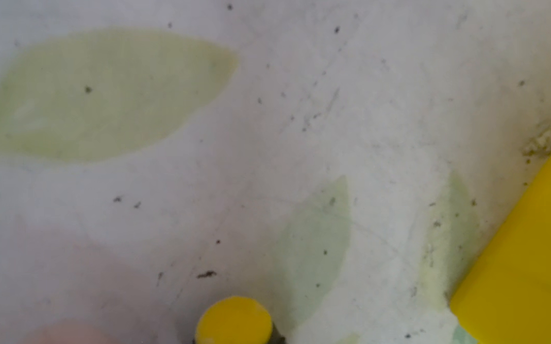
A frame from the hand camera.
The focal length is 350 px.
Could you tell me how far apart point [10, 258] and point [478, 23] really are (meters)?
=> 0.131 m
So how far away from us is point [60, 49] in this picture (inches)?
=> 2.7 in
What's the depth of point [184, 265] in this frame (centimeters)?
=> 8.7 cm
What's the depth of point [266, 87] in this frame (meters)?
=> 0.086 m
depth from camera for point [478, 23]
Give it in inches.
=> 4.1 in
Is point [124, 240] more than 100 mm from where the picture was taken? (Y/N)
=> N
